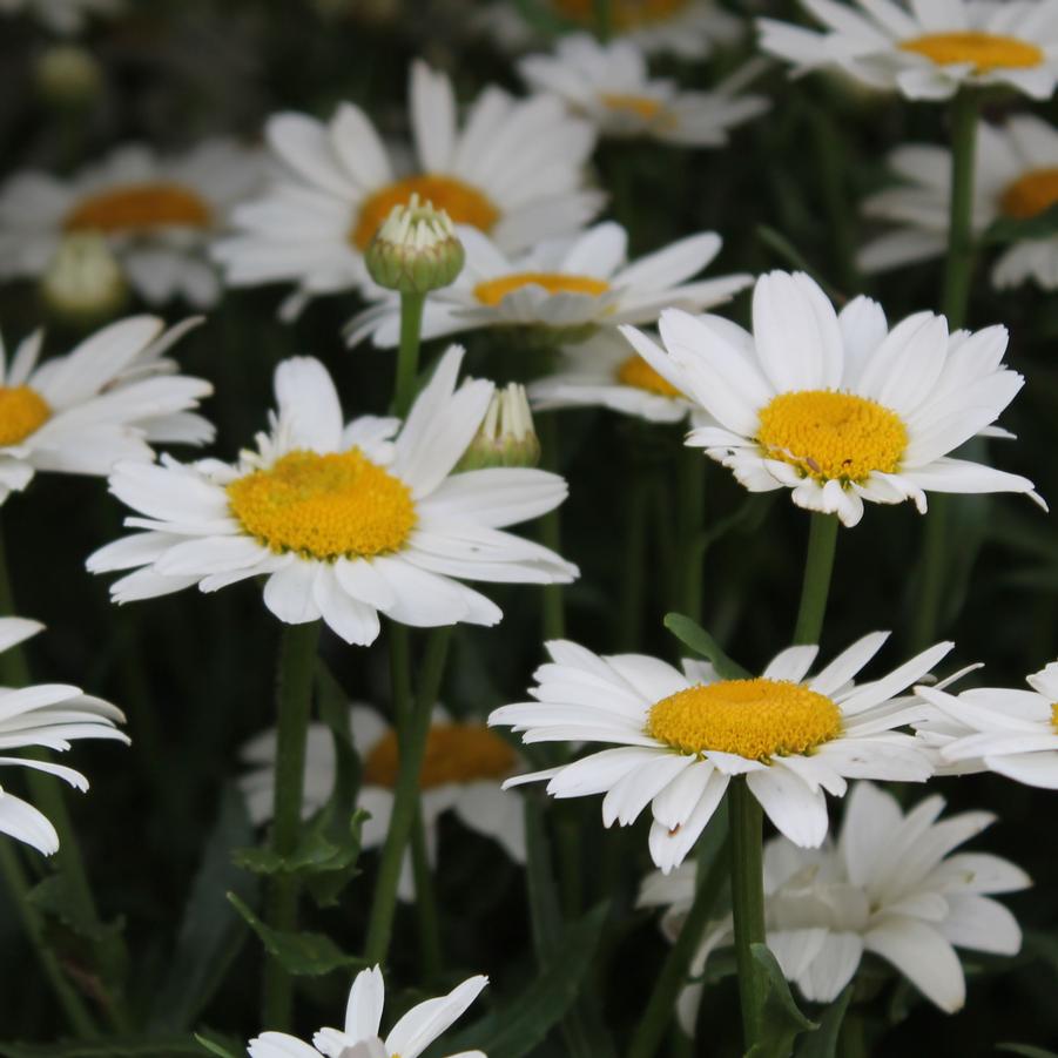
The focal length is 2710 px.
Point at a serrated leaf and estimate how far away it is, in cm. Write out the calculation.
Position in the image: (298, 947)
Endpoints: (228, 900), (362, 969)
Size in the image = √((362 - 228)² + (969 - 900)²) = 151 px
True size ≈ 2.0 cm
Distance = focal length × true size / size in the image = 2710 × 2.0 / 151 = 35.9 cm
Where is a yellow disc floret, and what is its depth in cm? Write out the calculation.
Position in the image: (746, 719)
Endpoints: (647, 719), (840, 719)
Size in the image = 840 - 647 = 193 px
True size ≈ 2.4 cm
Distance = focal length × true size / size in the image = 2710 × 2.4 / 193 = 33.7 cm
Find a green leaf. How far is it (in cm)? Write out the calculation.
Position in the image: (206, 923)
Endpoints: (175, 1029), (241, 796)
Size in the image = √((241 - 175)² + (1029 - 796)²) = 242 px
True size ≈ 3.7 cm
Distance = focal length × true size / size in the image = 2710 × 3.7 / 242 = 41.4 cm
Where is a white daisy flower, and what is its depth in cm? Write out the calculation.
Position in the image: (342, 512)
Endpoints: (88, 561), (564, 498)
Size in the image = √((564 - 88)² + (561 - 498)²) = 480 px
True size ≈ 6.6 cm
Distance = focal length × true size / size in the image = 2710 × 6.6 / 480 = 37.3 cm
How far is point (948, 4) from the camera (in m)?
0.484
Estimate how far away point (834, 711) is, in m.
0.339
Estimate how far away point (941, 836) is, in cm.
38.7
